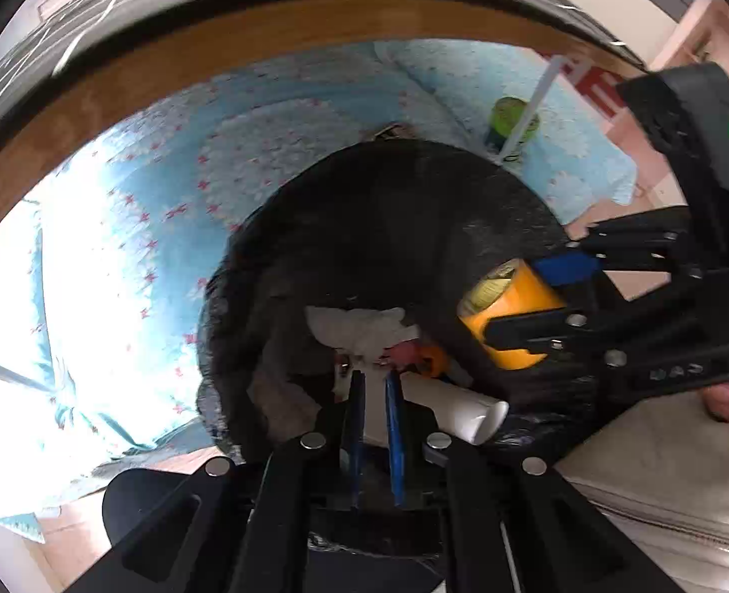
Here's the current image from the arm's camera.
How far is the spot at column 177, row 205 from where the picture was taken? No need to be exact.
approximately 291 mm

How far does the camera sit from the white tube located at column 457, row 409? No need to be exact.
approximately 223 mm

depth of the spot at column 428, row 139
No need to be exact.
approximately 397 mm

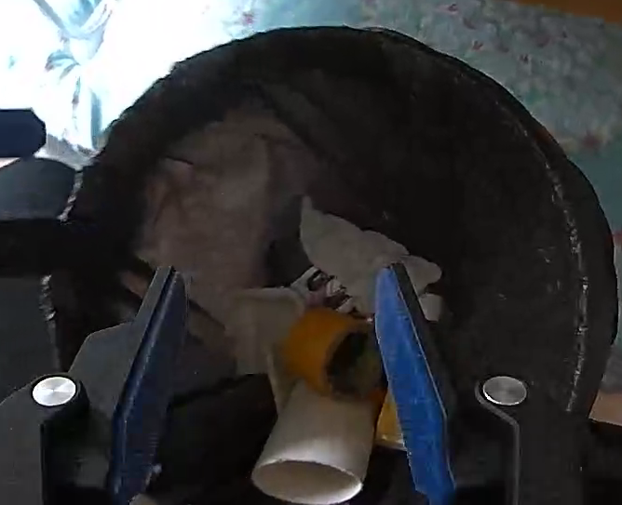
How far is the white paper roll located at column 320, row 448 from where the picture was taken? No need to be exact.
approximately 273 mm

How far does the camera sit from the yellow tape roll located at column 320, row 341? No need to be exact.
approximately 314 mm

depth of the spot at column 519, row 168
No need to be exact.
approximately 206 mm

